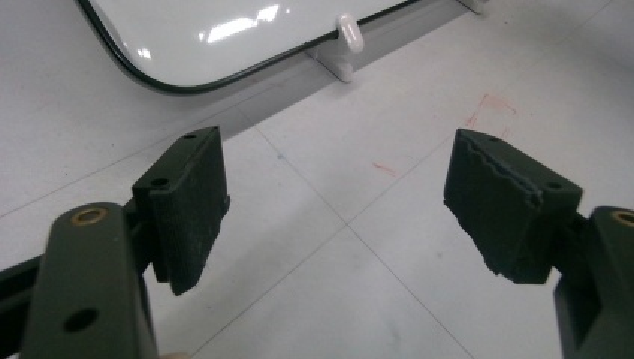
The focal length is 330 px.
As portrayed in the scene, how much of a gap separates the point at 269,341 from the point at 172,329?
0.120 ft

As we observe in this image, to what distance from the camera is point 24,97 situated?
0.163m

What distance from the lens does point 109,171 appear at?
15.0 cm

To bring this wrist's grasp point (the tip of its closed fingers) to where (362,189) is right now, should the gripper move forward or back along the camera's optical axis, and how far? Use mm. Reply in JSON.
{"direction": "forward", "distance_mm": 62}

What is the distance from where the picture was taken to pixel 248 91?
0.627 ft

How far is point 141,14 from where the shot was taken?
0.427ft

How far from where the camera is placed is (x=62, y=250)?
0.061 meters

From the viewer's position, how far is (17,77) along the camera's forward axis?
6.62 inches

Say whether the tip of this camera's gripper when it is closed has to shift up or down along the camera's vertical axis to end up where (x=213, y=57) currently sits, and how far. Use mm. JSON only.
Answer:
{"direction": "up", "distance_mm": 51}

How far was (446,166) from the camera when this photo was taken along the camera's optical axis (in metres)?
0.188

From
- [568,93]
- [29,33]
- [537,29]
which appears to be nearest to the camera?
[29,33]

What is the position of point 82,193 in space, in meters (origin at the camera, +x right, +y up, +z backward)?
(-0.103, -0.006, -0.142)

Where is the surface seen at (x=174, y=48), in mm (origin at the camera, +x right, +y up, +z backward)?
(-61, 56, -138)

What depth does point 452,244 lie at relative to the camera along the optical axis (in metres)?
0.162

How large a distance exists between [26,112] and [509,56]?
324 millimetres

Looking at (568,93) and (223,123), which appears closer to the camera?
(223,123)

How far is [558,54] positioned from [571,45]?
1.09 inches

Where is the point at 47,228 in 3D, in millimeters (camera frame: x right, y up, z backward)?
(-110, -20, -132)

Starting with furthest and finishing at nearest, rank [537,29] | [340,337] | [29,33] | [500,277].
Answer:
[537,29] > [29,33] > [500,277] > [340,337]

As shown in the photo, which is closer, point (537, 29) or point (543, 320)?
point (543, 320)

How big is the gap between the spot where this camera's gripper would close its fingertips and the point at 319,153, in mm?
70

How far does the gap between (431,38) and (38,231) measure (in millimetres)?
273

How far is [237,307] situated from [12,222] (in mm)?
97

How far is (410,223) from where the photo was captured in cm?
16.4

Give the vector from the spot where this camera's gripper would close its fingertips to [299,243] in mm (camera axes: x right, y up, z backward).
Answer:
(-13, -33, -40)

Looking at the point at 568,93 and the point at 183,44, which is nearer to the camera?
the point at 183,44

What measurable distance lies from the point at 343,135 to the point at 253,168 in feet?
0.182
